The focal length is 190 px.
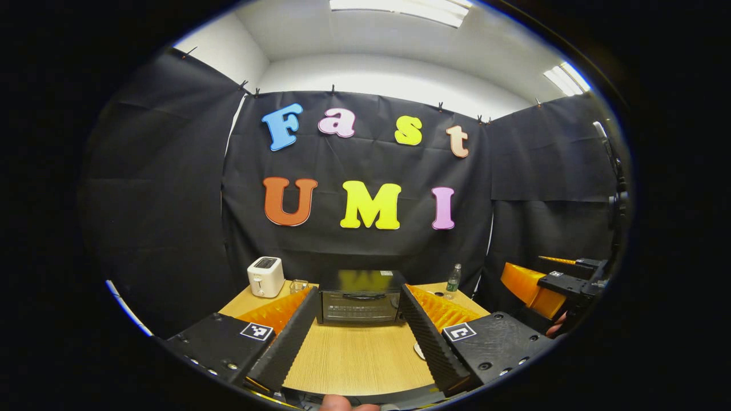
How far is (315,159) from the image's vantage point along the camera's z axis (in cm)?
94.3

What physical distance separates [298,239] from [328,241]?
16.2 centimetres

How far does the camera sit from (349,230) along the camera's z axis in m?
0.943

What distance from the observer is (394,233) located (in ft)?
3.156

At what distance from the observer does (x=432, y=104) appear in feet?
3.257

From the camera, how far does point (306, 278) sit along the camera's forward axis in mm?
905

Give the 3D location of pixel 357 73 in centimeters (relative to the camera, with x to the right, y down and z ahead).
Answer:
(-6.1, -110.3, 96.2)

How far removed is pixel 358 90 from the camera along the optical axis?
3.158ft

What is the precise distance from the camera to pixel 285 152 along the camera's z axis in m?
0.920

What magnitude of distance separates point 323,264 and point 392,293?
1.724 ft

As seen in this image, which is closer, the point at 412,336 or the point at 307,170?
the point at 412,336

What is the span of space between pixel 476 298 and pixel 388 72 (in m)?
1.956

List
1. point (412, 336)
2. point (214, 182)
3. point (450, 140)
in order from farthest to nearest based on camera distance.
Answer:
1. point (450, 140)
2. point (214, 182)
3. point (412, 336)

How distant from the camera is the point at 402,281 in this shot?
0.573 m

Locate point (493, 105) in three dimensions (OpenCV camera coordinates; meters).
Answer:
(1.078, -1.003, 1.011)

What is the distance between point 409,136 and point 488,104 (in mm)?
907

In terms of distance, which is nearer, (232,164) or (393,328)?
(393,328)

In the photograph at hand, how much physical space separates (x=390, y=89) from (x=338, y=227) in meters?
1.076

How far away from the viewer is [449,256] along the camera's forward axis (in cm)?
98.4

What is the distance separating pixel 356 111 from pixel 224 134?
80.6cm

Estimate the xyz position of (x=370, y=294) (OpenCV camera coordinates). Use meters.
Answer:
(0.015, 0.286, 0.486)

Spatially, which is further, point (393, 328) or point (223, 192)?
point (223, 192)

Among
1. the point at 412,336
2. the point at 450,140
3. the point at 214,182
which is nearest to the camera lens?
the point at 412,336
